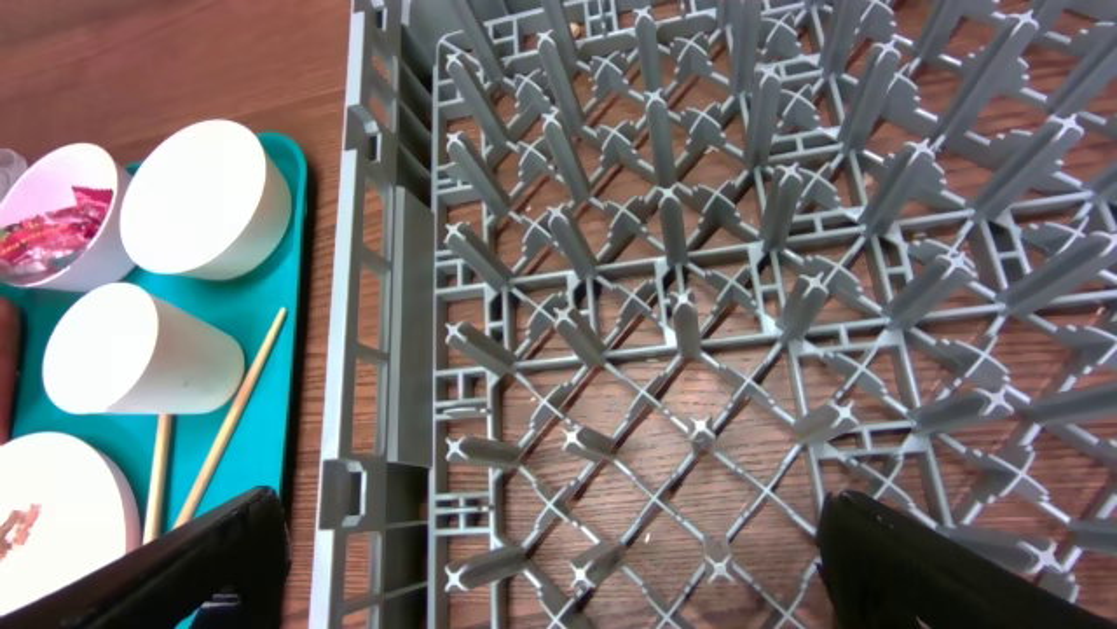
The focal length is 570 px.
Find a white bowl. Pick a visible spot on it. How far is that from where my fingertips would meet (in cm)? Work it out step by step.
Where the fingertips would meet: pixel (552, 520), depth ≈ 9.5 cm
White bowl: pixel (206, 201), depth ≈ 38.9 cm
Forward = object depth - fingertip depth = 38.9 - 9.5 = 29.4 cm
Right of the fingertips ≈ -24.0 cm
Down from the fingertips ≈ -11.1 cm
Straight-line distance = √(forward² + right² + down²) = √(29.4² + (-24.0)² + (-11.1)²) = 39.5 cm
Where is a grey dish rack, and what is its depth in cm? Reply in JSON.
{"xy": [812, 63], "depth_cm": 34.2}
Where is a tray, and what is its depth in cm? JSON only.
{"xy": [238, 304], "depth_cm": 41.4}
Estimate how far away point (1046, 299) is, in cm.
25.5
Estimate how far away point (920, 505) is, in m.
0.27
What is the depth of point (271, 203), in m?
0.39
